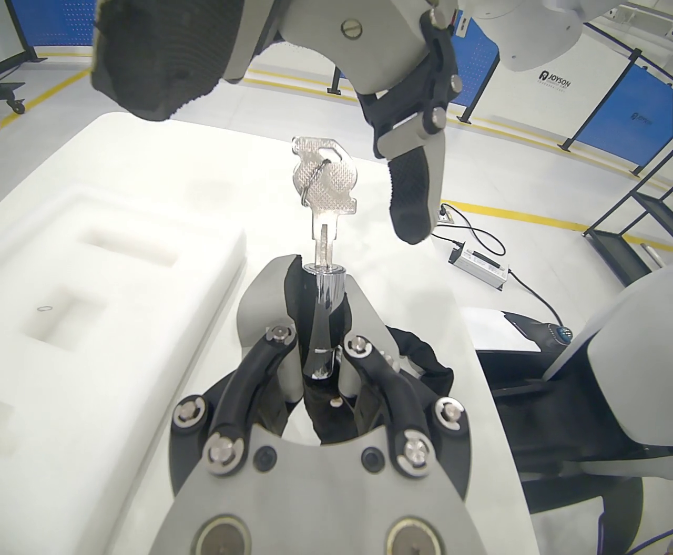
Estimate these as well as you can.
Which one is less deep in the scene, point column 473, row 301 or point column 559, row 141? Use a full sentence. When point column 473, row 301 and point column 559, row 141 are compared by distance to the camera, the closer is point column 473, row 301.
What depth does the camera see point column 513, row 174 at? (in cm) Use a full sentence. The estimated depth of point column 513, row 174 from the camera is 207.9 centimeters.
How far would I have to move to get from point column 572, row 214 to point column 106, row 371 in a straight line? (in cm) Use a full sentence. A string stretched from point column 572, row 214 to point column 106, row 371 would measure 277.7 centimeters.
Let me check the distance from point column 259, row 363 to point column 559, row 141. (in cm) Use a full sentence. Taking depth into account, point column 259, row 363 and point column 559, row 141 are 426.5 centimeters apart.
